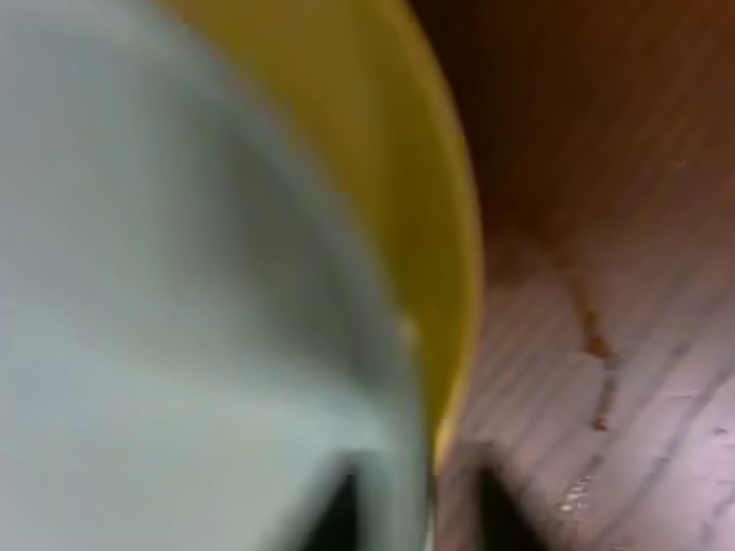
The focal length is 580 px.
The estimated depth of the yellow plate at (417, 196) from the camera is 10.9 cm.
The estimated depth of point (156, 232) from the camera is 12.2 cm.
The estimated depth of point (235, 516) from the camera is 13.0 cm.
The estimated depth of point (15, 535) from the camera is 14.4 cm.
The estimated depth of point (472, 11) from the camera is 11.3 cm.
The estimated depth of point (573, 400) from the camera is 12.7 cm.
